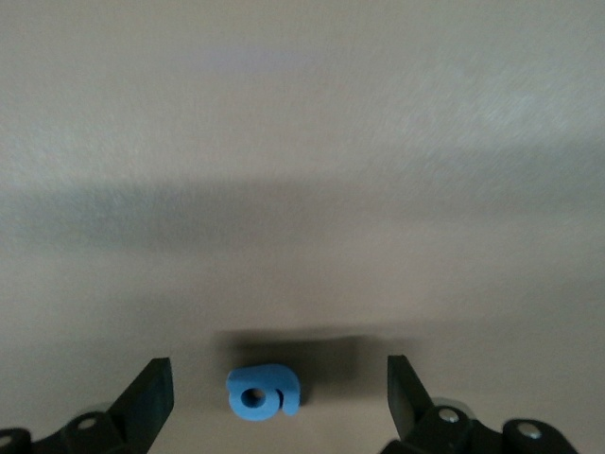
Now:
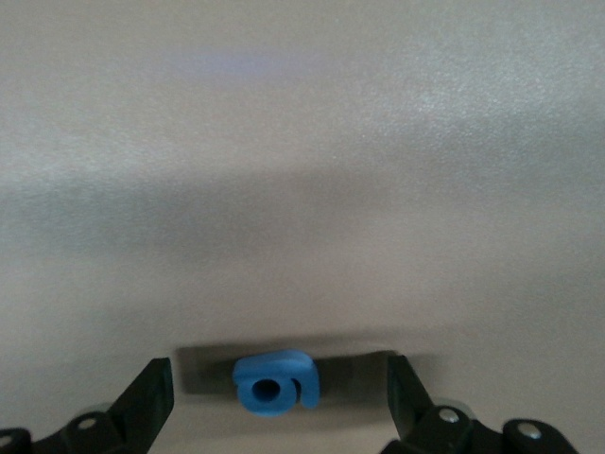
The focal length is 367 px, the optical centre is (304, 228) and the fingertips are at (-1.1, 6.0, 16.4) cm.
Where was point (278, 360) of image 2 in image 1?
[265, 372]
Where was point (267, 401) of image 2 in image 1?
[254, 407]
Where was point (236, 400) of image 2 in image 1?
[228, 405]
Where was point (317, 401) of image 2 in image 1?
[297, 408]
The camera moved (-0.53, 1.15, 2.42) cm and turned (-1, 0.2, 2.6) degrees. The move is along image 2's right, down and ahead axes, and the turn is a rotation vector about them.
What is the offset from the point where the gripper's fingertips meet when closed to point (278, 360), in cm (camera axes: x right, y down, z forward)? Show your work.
Match in image 1: (265, 372)
Lens distortion: small
With the camera's turn undone = (265, 372) rotated by (1, -0.2, -2.6) degrees = (270, 366)
Shift in x = 270 − 278 = -8 px, too small to triangulate
Depth by eye ≈ 14.3 cm
Right of the camera = (x − centre x) × depth / focal length = (278 − 304) × 14.3 / 367 = -1.0 cm
Down from the camera = (y − centre y) × depth / focal length = (360 − 228) × 14.3 / 367 = 5.1 cm
From the fingertips = (right, down, depth) − fingertips = (-1.0, 5.1, 14.3) − (-1.1, 6.0, 16.4) = (0.1, -0.9, -2.1) cm
Is that point where the fingertips would close? maybe
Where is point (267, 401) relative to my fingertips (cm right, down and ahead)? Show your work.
Match in image 1: (254, 407)
Lens distortion: small
With the camera's turn undone = (254, 407) rotated by (1, -0.2, -2.6) degrees = (261, 401)
Shift in x = 261 − 267 = -6 px, too small to triangulate
Depth by eye ≈ 14.4 cm
Right of the camera = (x − centre x) × depth / focal length = (267 − 304) × 14.4 / 367 = -1.5 cm
Down from the camera = (y − centre y) × depth / focal length = (401 − 228) × 14.4 / 367 = 6.8 cm
From the fingertips = (right, down, depth) − fingertips = (-1.5, 6.8, 14.4) − (-1.1, 6.0, 16.4) = (-0.4, 0.8, -2.0) cm
Is that point where the fingertips would close? yes
